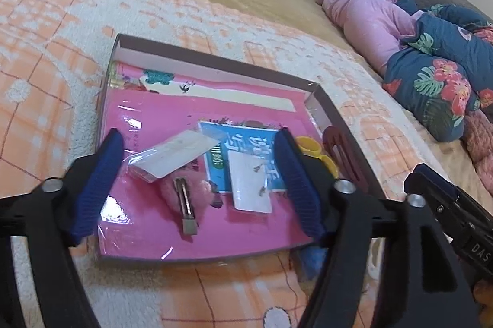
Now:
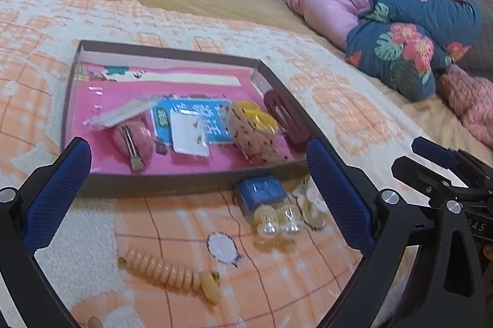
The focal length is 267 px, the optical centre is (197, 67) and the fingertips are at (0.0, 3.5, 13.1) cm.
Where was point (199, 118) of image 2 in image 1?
[261, 160]
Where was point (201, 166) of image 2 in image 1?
[260, 224]
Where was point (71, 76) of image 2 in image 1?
[104, 82]
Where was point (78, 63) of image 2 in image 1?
[112, 62]
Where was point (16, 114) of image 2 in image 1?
[24, 132]
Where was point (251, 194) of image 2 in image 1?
[313, 262]
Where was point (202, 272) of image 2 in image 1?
out of view
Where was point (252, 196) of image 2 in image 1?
[314, 264]
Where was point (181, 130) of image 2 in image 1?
[241, 176]
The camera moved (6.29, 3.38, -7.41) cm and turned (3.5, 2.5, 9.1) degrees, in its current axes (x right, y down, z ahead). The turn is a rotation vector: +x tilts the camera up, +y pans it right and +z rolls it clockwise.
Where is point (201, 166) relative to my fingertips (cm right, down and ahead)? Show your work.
Match in image 1: (260, 224)
Lens distortion: too large to triangulate
Depth ≈ 26.5 cm
Right of the camera ≈ 0.4 cm
Down from the camera ≈ 10.3 cm
From the fingertips = (right, down, depth) − fingertips = (0.4, 10.3, 26.5) − (0.0, 3.5, 13.1) = (0.4, 6.8, 13.4) cm
Between the fingers? no
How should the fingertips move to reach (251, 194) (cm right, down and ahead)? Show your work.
Match in image 1: (313, 262)
Lens distortion: too large to triangulate
Depth ≈ 22.3 cm
Right of the camera ≈ 5.0 cm
Down from the camera ≈ 11.7 cm
From the fingertips = (right, down, depth) − fingertips = (5.0, 11.7, 22.3) − (0.0, 3.5, 13.1) = (5.0, 8.2, 9.2) cm
Between the fingers? no
